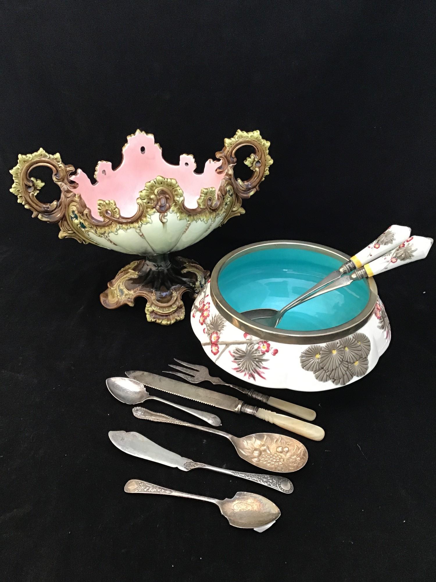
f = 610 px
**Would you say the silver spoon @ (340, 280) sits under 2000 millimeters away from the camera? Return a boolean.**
True

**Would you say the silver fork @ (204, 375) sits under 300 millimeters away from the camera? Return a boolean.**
False

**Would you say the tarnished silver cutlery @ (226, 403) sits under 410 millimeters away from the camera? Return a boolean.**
False

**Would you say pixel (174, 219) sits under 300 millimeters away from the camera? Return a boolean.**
False

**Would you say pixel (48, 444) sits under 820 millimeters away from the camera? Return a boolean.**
True

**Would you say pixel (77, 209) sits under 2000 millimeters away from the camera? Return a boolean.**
True

